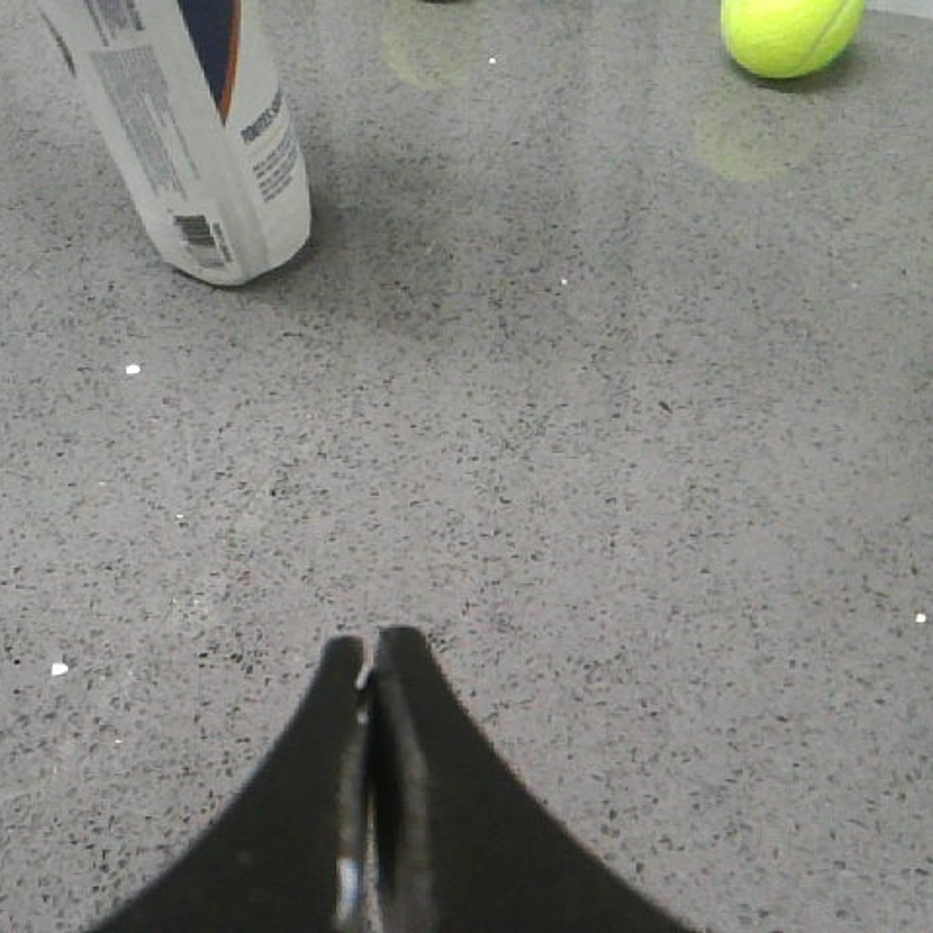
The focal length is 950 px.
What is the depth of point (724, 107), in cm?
50.4
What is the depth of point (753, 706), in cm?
28.8
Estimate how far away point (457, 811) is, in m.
0.08
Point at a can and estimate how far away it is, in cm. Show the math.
Location: (195, 135)
Edge pixels: (112, 156), (276, 78)
Apparent size = √((276 − 112)² + (156 − 78)²) = 182 px
Actual size ≈ 7.3 cm
Distance = focal length × actual size / apparent size = 950 × 7.3 / 182 = 38.1 cm
